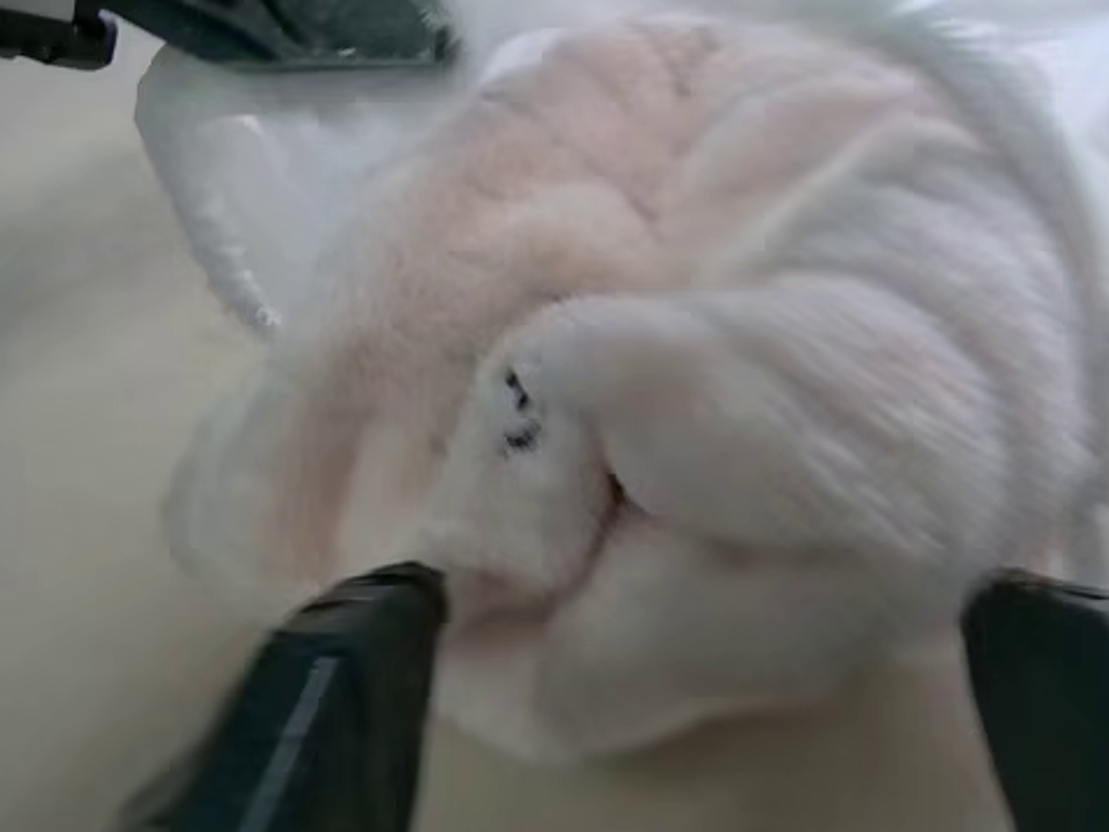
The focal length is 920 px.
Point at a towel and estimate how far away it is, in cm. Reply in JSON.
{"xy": [696, 347], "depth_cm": 8.4}
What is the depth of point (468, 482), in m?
0.10
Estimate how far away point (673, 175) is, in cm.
11.7
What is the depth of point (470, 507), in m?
0.10
